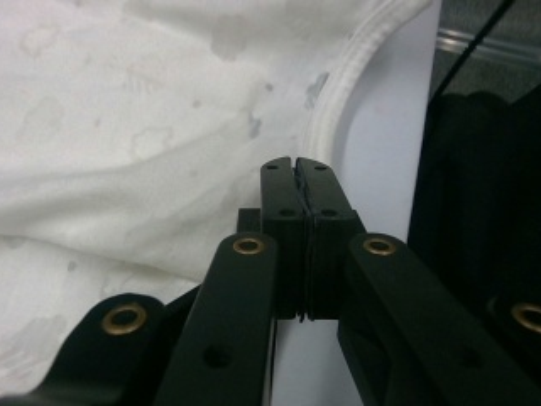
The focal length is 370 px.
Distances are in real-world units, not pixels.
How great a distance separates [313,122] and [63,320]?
0.100m

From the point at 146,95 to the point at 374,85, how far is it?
9.4 cm

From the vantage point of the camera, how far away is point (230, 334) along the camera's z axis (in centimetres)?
5.5

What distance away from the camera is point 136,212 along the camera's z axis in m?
0.108

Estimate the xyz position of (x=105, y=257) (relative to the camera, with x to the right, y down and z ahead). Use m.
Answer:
(-0.047, 0.016, 0.104)

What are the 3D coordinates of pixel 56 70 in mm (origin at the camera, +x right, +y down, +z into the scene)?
(-84, -52, 143)

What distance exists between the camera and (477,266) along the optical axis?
169 millimetres

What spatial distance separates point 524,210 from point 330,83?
111 mm

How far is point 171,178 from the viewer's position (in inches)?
4.64

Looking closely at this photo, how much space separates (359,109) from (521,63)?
1109 mm

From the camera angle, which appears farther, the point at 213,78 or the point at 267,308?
the point at 213,78

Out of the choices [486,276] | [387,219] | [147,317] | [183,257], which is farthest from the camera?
[486,276]

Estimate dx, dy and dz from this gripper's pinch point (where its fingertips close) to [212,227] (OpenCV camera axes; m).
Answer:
(-0.021, 0.012, 0.003)

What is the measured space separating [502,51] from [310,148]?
1.154 meters

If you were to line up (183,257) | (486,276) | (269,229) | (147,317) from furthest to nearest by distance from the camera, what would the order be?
(486,276) → (183,257) → (269,229) → (147,317)

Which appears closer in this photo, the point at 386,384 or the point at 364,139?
the point at 386,384

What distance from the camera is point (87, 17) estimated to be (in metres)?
0.157

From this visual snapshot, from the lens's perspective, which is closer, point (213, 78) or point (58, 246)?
point (58, 246)

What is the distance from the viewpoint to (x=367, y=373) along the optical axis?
70 millimetres

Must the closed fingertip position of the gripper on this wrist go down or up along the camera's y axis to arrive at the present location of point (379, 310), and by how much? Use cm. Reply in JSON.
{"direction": "down", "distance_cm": 2.3}

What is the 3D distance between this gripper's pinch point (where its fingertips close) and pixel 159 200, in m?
0.038

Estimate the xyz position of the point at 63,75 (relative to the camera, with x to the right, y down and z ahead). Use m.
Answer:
(-0.081, -0.050, 0.142)

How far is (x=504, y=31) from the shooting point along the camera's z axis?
1043 millimetres

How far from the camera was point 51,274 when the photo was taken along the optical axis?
0.113m

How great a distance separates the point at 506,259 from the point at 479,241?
14mm

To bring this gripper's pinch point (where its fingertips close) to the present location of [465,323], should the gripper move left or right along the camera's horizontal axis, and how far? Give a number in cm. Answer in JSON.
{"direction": "right", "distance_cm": 2.7}

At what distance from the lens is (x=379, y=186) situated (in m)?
0.135
